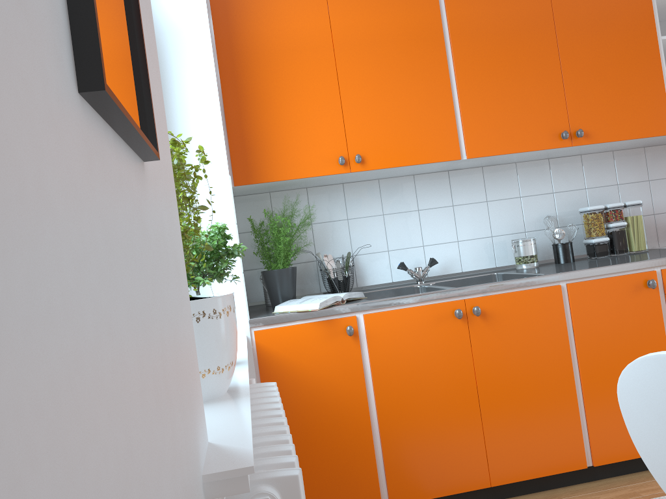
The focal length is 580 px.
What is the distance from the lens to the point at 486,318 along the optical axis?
7.51 ft

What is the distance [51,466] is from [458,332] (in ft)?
7.10

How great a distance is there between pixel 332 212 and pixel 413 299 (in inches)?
31.9

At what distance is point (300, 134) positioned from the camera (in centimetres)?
254

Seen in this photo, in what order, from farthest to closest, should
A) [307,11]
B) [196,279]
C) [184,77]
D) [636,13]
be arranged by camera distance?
[636,13]
[307,11]
[184,77]
[196,279]

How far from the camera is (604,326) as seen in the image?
235 cm

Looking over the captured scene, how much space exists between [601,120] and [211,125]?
72.2 inches

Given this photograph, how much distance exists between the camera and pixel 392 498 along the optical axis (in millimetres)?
2215

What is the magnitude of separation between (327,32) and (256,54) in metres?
0.34

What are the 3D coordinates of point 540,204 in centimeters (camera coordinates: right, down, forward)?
(119, -21, 305)

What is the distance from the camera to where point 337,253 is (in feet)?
9.53

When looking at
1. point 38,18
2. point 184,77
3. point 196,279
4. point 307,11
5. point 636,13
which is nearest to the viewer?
point 38,18

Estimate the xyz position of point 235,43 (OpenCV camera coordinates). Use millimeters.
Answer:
(-350, -872, 2520)

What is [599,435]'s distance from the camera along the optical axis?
7.65 feet

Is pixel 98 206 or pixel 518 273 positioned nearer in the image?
pixel 98 206

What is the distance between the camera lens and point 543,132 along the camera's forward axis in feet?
8.81

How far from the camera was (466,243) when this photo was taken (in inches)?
118

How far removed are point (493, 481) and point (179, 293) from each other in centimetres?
194

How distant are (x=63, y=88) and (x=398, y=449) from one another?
7.04 ft

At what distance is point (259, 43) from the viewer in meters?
2.53

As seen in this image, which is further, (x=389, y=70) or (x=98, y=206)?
(x=389, y=70)

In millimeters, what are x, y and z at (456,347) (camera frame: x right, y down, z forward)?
(557, 414, 2272)

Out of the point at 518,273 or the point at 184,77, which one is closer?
the point at 184,77
